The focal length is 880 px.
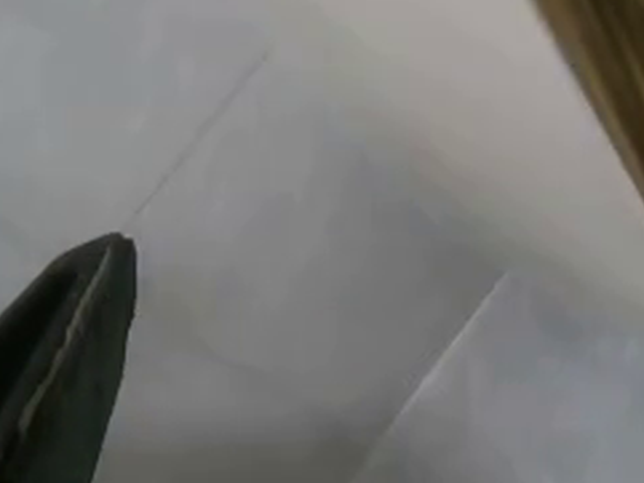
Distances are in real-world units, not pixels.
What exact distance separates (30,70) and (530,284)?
1.674 feet

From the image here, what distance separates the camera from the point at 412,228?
2.428 ft

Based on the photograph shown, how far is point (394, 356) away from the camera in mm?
803

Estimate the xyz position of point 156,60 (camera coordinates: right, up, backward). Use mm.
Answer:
(-100, 111, -555)

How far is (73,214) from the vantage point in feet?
1.883

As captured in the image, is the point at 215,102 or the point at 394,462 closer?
the point at 215,102

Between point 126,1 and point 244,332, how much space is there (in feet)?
0.904

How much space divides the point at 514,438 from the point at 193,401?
30.2 centimetres

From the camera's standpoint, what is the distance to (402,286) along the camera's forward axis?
767 mm

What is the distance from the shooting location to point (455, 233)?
0.774m

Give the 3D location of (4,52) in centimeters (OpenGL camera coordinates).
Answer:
(-17.4, 10.4, -50.7)

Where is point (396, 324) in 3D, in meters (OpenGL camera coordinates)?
(0.069, -0.075, -0.784)

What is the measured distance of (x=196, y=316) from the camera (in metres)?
0.663

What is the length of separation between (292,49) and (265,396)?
0.296 meters

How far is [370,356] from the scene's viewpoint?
0.785m

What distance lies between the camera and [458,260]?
0.791m

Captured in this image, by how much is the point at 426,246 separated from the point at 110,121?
0.308m

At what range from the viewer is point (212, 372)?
0.695 meters

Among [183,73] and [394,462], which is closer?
[183,73]
